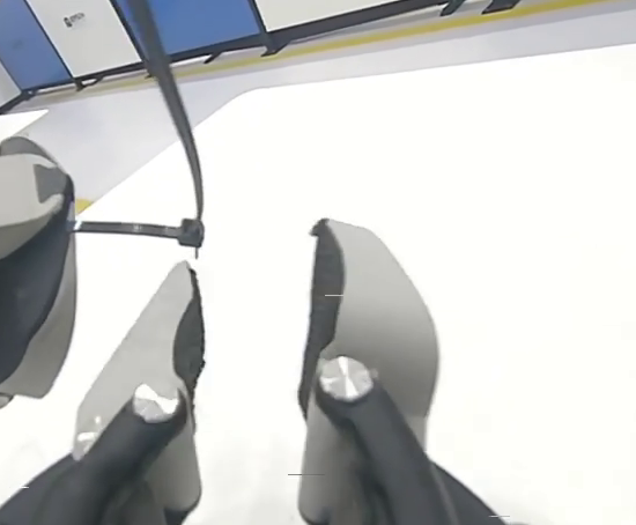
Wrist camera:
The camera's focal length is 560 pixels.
- the surface at column 477, row 239 depth value: 32.9 cm
- the surface at column 168, row 493 distance to camera: 8.3 cm
- estimated depth of the surface at column 276, row 38: 295.4 cm
- the surface at column 59, row 298 camera distance: 9.8 cm
